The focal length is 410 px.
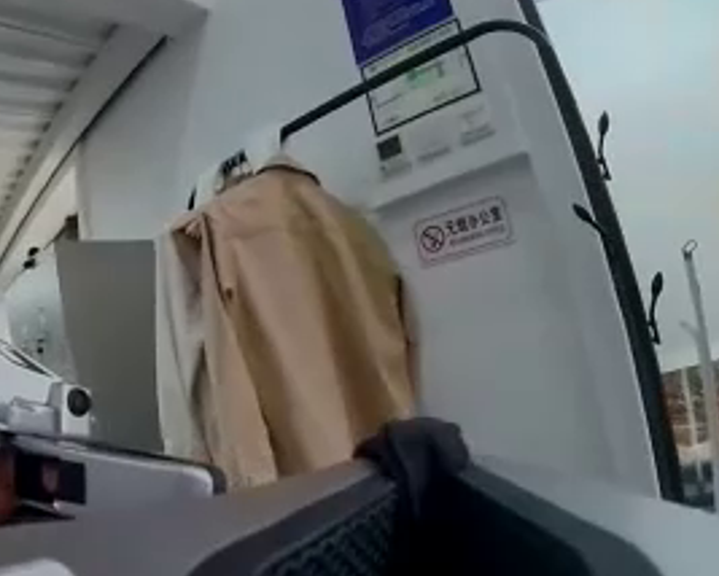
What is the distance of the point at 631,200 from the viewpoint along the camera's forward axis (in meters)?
1.005

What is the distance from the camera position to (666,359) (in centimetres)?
99.4

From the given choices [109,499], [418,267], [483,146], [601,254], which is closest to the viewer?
[109,499]

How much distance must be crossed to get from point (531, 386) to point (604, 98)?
2.930 feet

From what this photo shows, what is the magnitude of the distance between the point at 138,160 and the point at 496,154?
1688 millimetres

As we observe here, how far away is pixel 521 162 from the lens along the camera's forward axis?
87.3cm

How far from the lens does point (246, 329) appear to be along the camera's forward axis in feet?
2.526

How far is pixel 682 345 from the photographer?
96.3 centimetres

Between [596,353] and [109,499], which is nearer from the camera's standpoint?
[109,499]

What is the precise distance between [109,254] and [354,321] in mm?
1157

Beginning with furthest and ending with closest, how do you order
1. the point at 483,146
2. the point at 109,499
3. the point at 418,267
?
the point at 418,267 > the point at 483,146 > the point at 109,499

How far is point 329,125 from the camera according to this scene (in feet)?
3.705

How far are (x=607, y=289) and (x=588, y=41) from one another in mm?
843

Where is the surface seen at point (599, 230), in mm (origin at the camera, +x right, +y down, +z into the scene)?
(398, -95, 596)

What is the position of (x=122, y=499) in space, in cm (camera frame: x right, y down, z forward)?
(-11.7, 10.1, 18.0)

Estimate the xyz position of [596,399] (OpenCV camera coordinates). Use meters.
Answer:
(0.537, 0.271, 0.825)

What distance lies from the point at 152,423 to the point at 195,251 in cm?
102.9

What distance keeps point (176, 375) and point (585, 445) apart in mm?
927

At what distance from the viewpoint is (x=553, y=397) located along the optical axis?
35.01 inches

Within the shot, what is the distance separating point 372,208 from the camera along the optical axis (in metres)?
1.076

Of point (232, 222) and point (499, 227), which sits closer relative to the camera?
point (232, 222)

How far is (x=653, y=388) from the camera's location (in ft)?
1.830

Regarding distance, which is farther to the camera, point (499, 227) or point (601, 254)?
point (499, 227)
